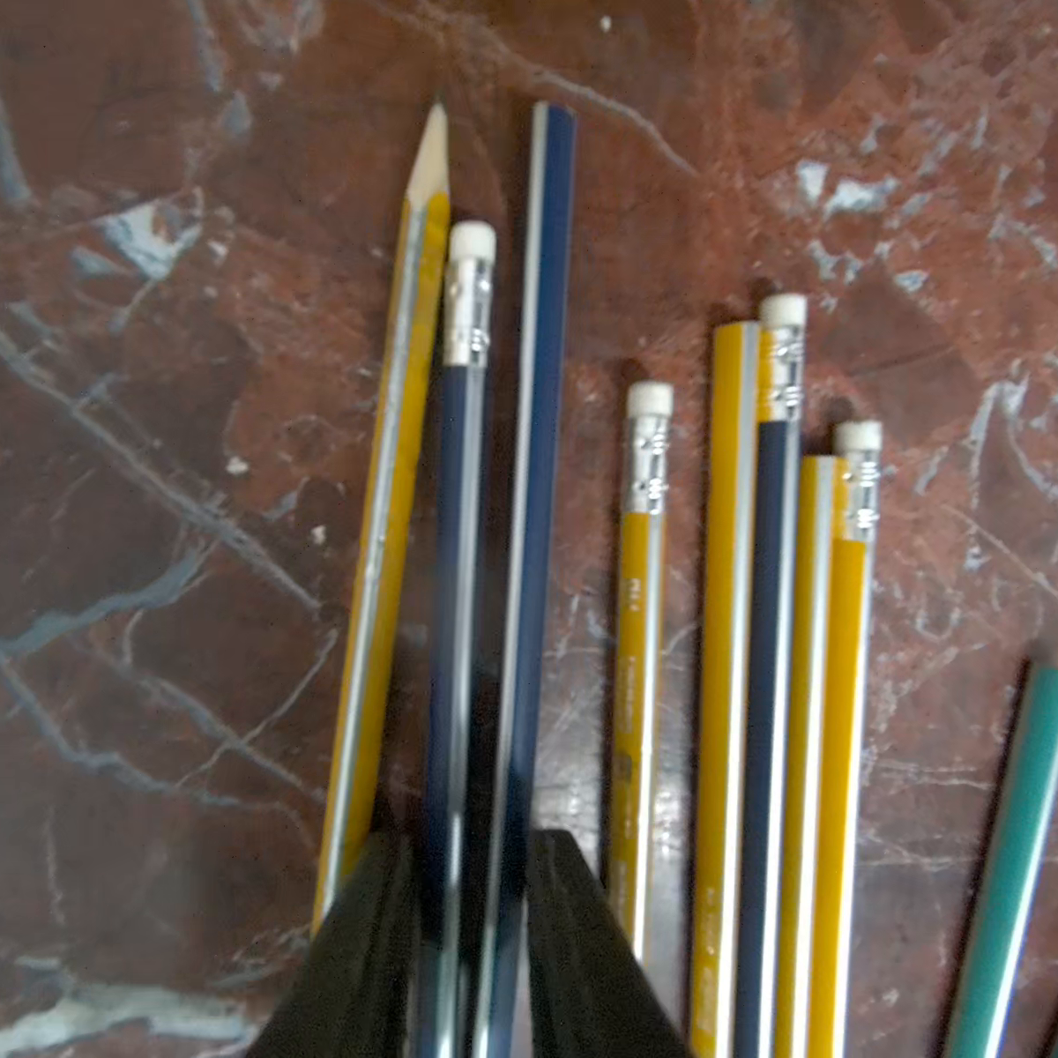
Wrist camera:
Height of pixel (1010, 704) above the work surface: 0.0 cm.
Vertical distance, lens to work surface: 9.5 cm.
